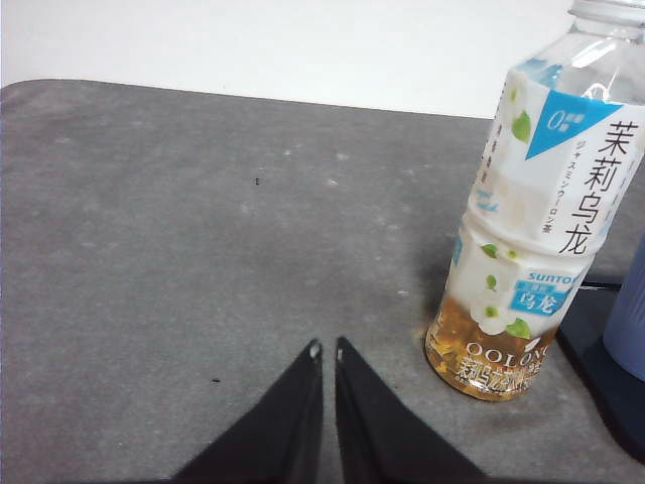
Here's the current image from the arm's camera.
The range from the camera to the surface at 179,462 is 0.215 m.
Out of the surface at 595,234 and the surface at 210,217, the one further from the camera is the surface at 210,217.
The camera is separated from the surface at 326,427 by 0.239 m.
